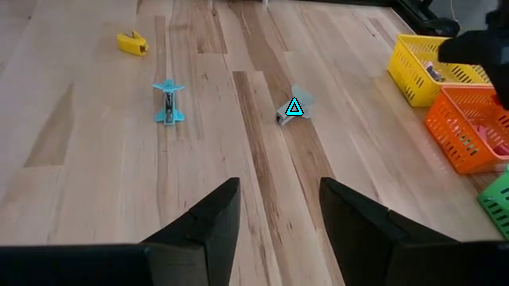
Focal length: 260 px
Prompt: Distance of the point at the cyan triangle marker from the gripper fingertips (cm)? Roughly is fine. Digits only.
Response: 21

